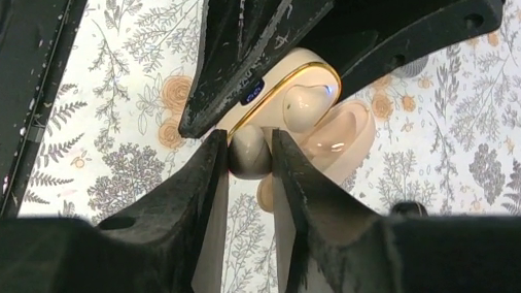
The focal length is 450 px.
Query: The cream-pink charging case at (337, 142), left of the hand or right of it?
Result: Right.
